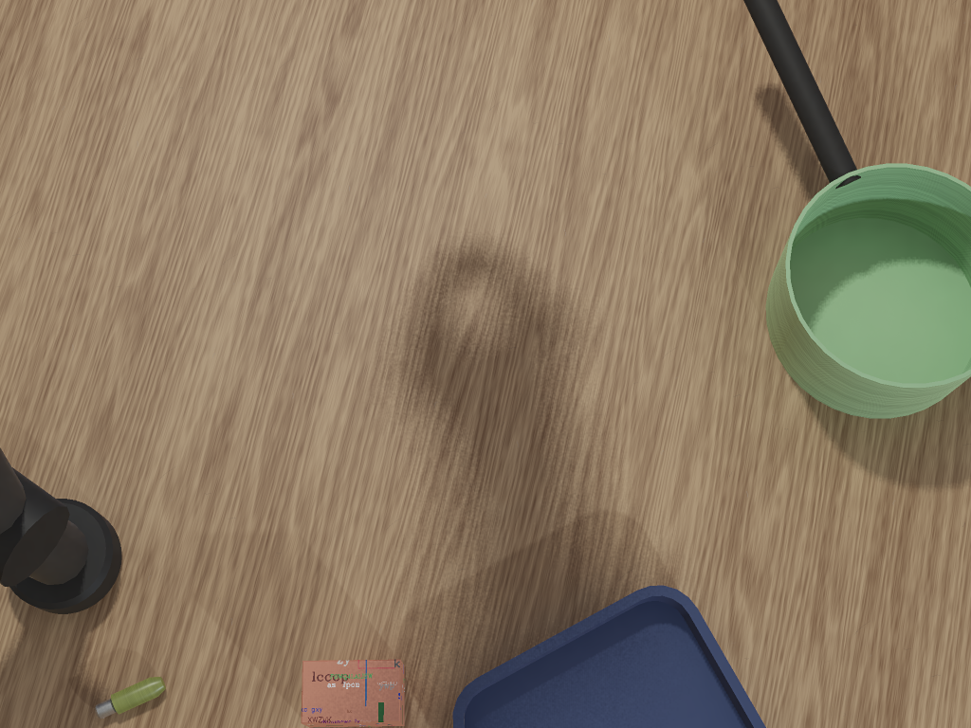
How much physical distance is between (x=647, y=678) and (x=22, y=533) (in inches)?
17.62

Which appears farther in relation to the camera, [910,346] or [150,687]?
[910,346]

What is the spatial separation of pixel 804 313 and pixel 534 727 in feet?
1.231

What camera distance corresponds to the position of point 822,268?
1.160 m

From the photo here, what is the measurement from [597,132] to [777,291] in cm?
20.6

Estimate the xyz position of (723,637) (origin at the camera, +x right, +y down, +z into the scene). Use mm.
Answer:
(173, 198, 1083)

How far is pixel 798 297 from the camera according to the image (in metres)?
1.153

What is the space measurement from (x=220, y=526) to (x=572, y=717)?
29.3 cm

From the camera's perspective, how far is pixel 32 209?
1181 mm

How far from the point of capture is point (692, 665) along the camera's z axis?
3.524 feet

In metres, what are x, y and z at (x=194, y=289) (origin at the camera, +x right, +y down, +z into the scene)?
(-0.226, -0.058, 1.161)

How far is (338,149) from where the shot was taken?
1195mm

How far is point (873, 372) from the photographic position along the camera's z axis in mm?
1136

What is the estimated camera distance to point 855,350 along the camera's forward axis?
3.742ft

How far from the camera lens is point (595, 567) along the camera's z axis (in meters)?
1.098

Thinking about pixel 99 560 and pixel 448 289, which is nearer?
pixel 99 560
